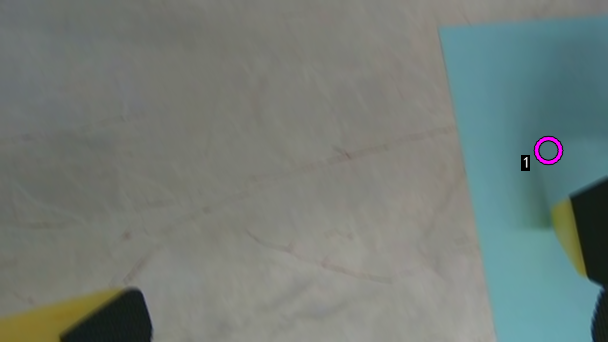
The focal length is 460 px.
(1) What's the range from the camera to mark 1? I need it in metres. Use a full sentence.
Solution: The depth of mark 1 is 0.235 m.
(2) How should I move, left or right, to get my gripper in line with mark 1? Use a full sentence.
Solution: In the photo, mark 1 is found to the right of the gripper.
